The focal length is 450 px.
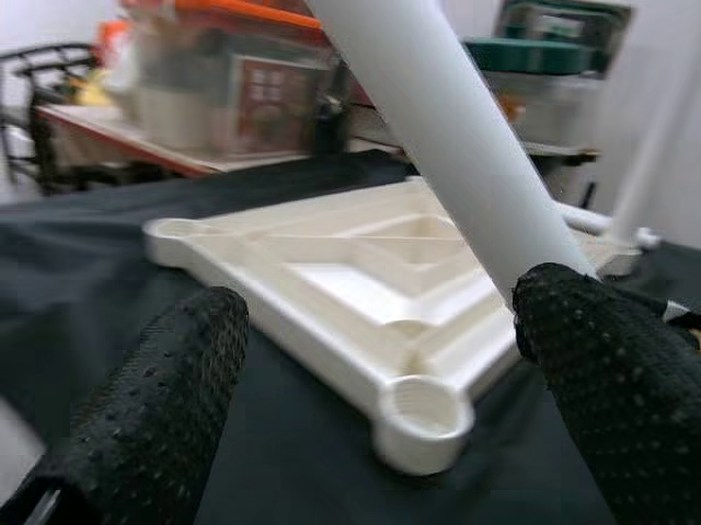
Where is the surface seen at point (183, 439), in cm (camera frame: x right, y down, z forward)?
(-2.5, 2.5, 6.4)

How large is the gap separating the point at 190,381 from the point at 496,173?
0.130 meters

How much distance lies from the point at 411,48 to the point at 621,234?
611mm

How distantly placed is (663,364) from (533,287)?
0.032m

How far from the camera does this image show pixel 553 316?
0.085m

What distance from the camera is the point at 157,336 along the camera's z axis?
0.072m

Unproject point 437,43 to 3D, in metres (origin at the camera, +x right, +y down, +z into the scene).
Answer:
(0.029, -0.077, 0.156)

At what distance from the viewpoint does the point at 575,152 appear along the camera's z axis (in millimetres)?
962

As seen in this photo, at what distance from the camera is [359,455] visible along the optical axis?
10.32 inches

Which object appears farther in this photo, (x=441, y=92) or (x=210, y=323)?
(x=441, y=92)

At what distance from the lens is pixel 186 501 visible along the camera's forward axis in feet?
0.209

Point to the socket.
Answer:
(422, 408)

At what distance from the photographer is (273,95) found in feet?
2.891

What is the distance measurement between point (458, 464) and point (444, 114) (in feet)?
0.673

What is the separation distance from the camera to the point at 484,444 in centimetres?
27.9

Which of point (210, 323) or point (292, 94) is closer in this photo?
point (210, 323)

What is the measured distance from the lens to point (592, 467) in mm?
75

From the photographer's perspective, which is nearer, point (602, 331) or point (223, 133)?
point (602, 331)
